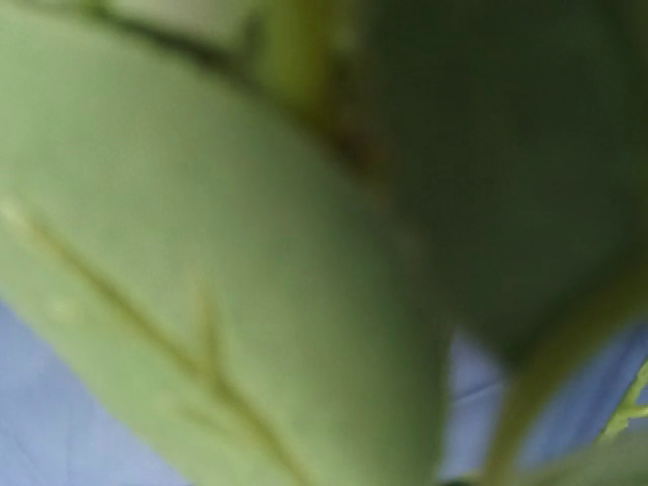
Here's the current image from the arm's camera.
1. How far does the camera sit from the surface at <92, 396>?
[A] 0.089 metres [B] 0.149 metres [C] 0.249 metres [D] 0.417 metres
B
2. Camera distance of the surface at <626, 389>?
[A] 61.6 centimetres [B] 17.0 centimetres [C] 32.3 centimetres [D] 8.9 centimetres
B
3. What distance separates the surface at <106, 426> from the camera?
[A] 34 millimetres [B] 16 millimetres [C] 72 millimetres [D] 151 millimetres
D
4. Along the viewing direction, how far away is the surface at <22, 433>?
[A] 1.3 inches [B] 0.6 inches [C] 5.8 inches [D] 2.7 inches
C
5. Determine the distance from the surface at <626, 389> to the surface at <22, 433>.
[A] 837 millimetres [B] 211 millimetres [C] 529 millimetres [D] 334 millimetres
B
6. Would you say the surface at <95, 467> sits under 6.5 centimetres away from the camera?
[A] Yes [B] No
B
